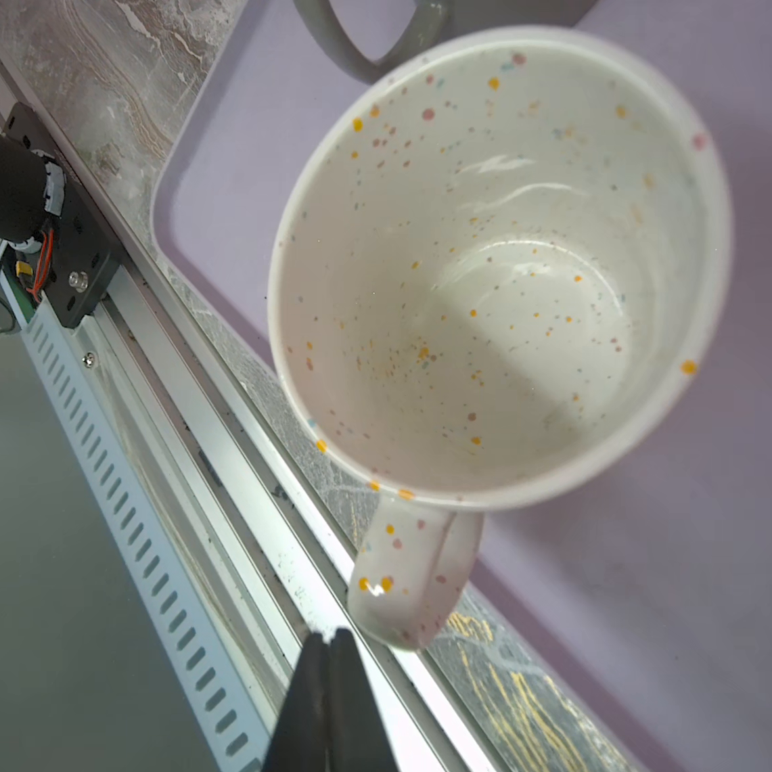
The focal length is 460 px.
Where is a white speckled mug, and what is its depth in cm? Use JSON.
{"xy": [505, 249], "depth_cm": 15.8}
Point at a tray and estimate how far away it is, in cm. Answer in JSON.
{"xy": [739, 593], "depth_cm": 13.6}
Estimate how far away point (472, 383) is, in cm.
17.2
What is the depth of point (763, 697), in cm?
13.2
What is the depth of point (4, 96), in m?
0.408
